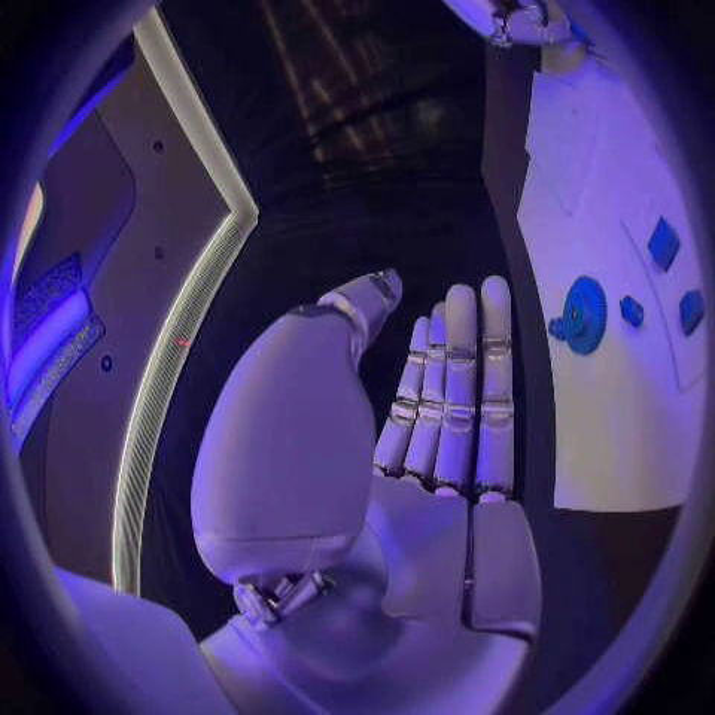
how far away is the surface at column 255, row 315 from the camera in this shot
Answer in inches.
36.3 inches or so.
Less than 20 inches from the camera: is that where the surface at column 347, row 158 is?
No
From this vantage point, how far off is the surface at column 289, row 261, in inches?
I'd say 37.8 inches.
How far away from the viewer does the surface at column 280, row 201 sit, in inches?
It's about 49.0 inches away.
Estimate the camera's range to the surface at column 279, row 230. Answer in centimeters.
I'd estimate 110.8 centimeters.
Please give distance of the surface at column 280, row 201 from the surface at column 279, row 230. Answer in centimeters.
About 31.6 centimeters apart.
